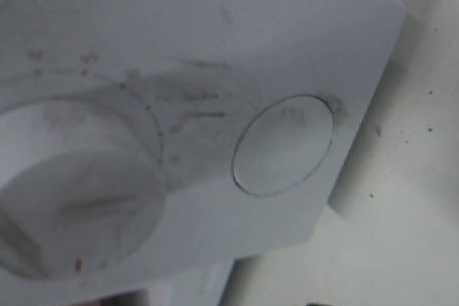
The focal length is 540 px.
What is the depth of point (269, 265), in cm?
25.0
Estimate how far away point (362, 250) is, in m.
0.203
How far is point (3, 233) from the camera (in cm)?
10.4
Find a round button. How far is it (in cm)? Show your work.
Position in the image: (282, 147)
Edges: (236, 181), (330, 110)
Size in pixels = √((330 − 236)² + (181 − 110)²) = 118 px
True size ≈ 3.5 cm
Distance from the camera = focal length × true size / size in pixels = 540 × 3.5 / 118 = 16.0 cm
